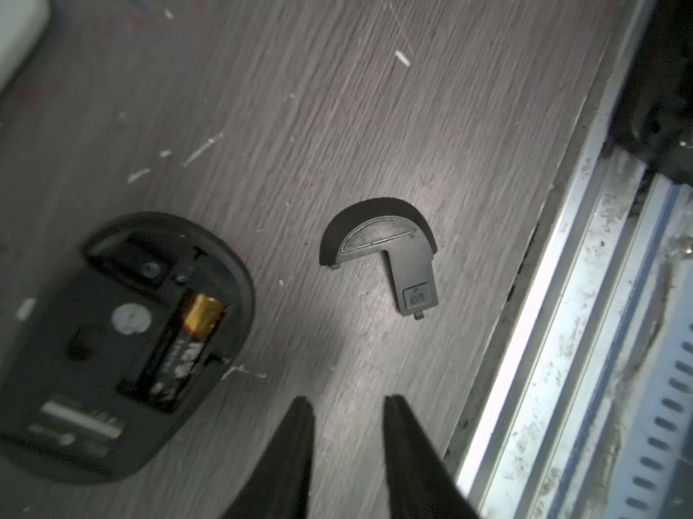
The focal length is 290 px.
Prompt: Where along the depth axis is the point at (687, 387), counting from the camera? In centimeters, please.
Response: 16.9

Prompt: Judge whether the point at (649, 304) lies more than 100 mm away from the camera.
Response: Yes.

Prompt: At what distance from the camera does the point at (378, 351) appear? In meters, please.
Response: 0.135

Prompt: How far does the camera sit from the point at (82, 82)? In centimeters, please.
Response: 10.5

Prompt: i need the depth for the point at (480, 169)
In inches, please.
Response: 5.4

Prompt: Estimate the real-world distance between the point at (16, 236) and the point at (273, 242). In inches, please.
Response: 3.6

